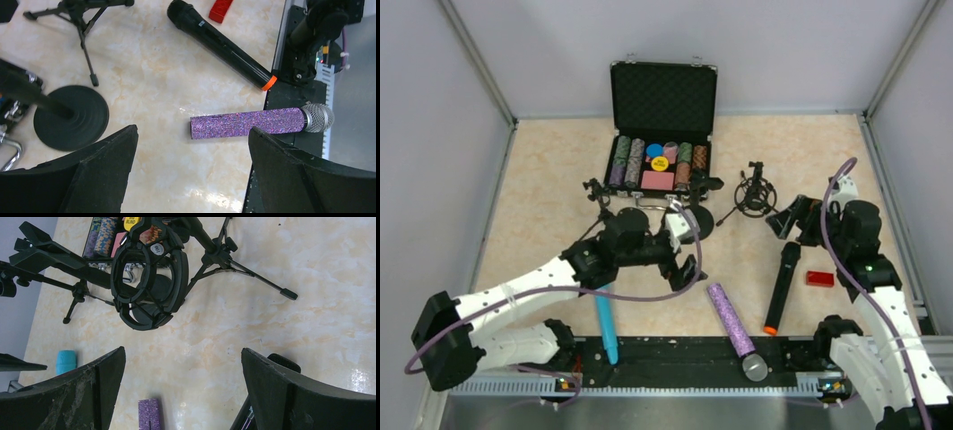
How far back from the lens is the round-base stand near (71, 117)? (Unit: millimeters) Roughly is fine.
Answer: 293 mm
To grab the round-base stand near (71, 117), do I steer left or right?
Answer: left
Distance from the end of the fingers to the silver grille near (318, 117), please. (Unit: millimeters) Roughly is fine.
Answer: 255 mm
